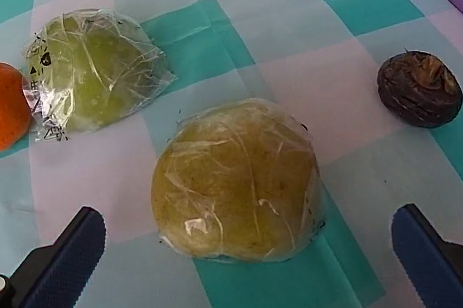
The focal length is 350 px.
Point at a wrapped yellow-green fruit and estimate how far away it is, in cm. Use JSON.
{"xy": [235, 179], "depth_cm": 10.3}
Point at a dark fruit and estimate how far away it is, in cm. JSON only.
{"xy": [420, 89], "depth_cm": 13.3}
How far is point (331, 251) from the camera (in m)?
0.12
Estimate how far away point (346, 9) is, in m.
0.19
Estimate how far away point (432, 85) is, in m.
0.13
